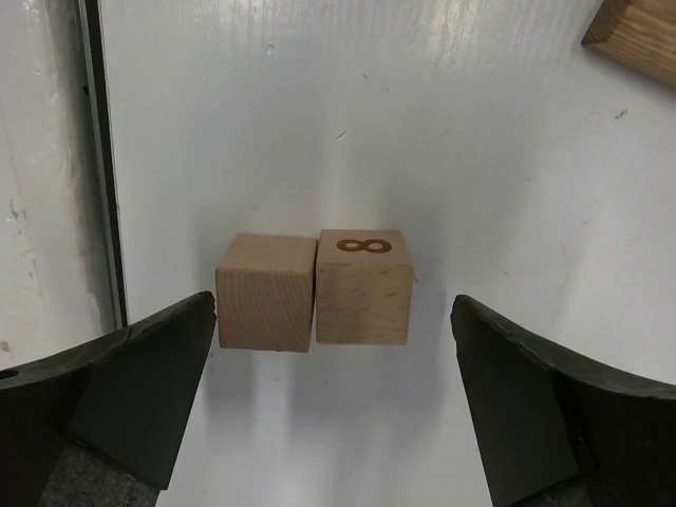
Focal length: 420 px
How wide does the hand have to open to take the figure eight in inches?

Something like 1.2 inches.

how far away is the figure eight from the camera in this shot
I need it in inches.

The camera is 5.0 inches from the figure eight.

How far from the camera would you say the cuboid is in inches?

Roughly 4.5 inches from the viewpoint.

